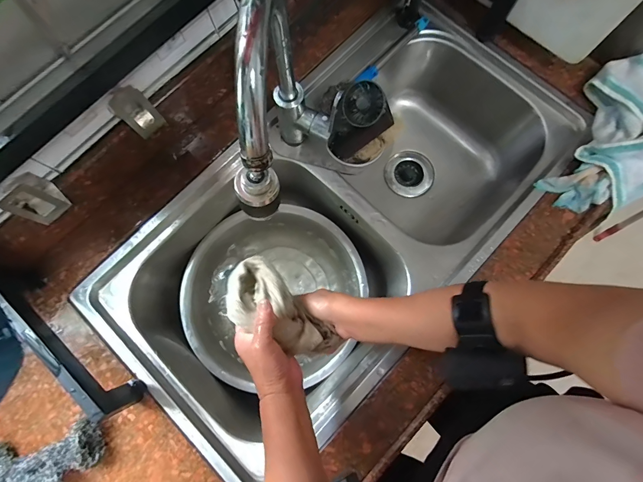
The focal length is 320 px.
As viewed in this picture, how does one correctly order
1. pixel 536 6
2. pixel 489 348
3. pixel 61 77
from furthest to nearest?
pixel 536 6
pixel 61 77
pixel 489 348

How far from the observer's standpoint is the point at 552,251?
0.50 meters

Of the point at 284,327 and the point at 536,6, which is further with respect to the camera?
the point at 536,6

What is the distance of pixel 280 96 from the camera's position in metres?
0.45

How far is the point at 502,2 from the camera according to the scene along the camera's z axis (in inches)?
20.33

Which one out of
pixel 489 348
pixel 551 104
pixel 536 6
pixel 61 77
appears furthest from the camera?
pixel 551 104

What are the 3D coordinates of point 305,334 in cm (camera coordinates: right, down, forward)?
(-2.0, 12.1, 41.6)

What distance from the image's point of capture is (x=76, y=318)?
0.49 meters

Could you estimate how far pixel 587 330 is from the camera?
25.7 centimetres

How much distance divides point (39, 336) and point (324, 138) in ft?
1.52

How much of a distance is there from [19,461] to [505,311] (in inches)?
24.88

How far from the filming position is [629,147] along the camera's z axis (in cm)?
47.1

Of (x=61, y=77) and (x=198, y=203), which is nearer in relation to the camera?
(x=61, y=77)

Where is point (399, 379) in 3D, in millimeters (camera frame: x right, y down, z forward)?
(114, 202, 471)

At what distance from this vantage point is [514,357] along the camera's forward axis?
29.8 cm

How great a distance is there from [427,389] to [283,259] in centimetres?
37.8

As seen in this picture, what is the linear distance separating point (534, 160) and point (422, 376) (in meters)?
0.44

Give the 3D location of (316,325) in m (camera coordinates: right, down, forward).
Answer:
(-0.006, 0.117, 0.448)

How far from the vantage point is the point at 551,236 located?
50.6 cm

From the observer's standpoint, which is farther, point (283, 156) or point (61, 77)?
point (283, 156)

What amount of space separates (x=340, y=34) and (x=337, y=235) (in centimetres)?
36.9

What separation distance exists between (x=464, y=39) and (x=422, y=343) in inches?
21.69

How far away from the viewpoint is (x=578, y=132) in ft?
1.79
